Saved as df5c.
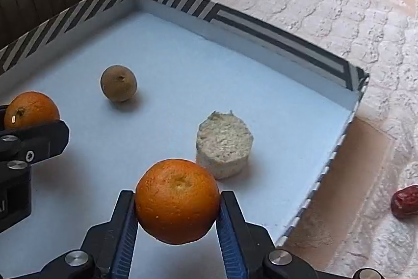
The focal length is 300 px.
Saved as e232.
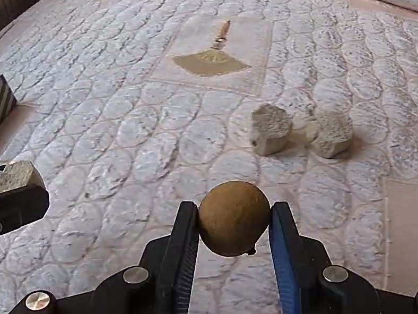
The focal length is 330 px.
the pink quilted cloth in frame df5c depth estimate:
21.2 centimetres
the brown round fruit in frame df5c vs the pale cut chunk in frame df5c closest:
the pale cut chunk
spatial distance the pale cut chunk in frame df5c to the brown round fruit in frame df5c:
7.9 centimetres
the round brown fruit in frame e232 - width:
2.5 centimetres
